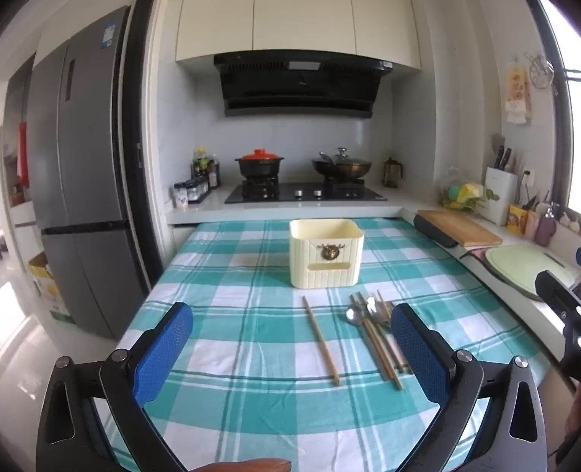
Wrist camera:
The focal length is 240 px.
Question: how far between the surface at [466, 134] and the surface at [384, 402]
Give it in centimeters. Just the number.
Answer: 125.0

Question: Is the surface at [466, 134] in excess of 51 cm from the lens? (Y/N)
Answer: Y

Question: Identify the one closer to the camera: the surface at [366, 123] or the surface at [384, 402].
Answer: surface at [384, 402]

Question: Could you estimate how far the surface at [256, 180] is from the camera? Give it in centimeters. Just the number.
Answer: 114.5

